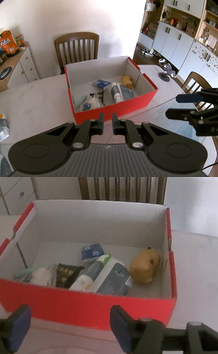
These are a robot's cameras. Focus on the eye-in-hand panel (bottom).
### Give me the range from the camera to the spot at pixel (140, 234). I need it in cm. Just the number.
46.2

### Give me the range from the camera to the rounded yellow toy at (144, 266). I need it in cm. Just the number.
39.2

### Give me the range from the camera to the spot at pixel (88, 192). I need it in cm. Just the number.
114.5

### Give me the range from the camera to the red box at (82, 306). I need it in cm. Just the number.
30.7

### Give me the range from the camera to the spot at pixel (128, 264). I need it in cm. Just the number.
45.9

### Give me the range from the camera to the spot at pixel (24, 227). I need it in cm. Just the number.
41.4

